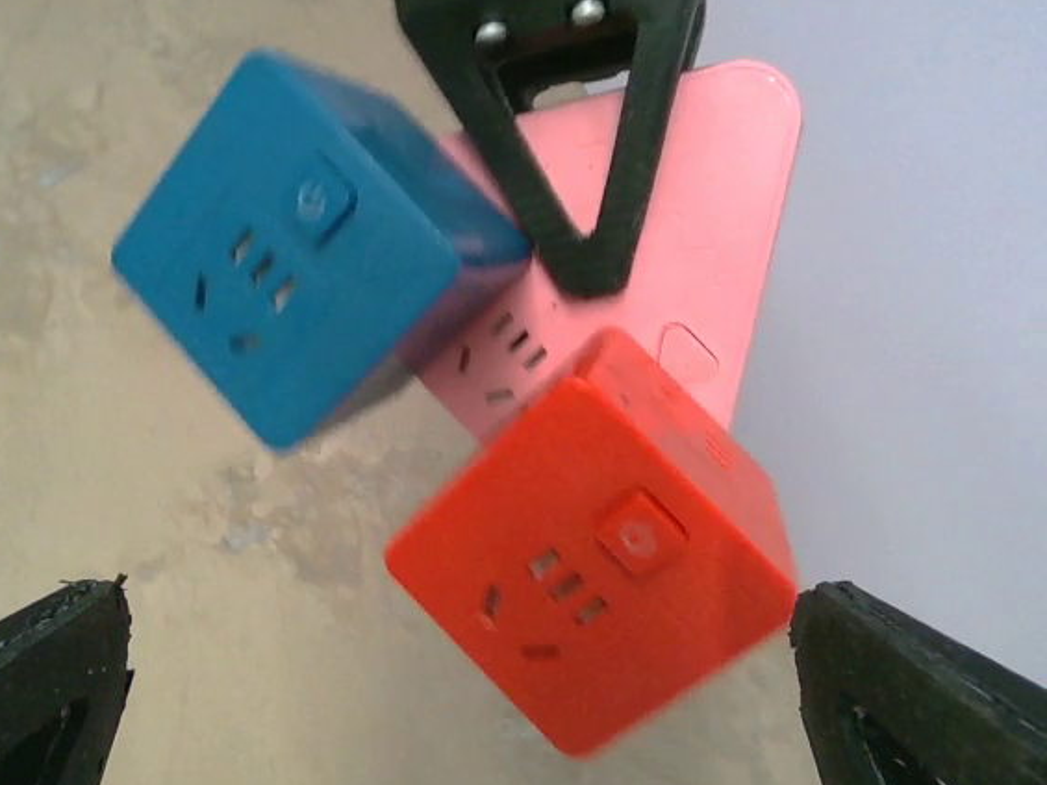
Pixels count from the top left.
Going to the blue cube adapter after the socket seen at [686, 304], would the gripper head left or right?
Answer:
Left.
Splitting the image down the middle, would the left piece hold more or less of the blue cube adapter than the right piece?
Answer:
More.
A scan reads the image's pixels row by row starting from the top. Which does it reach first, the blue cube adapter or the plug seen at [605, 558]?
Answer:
The blue cube adapter.
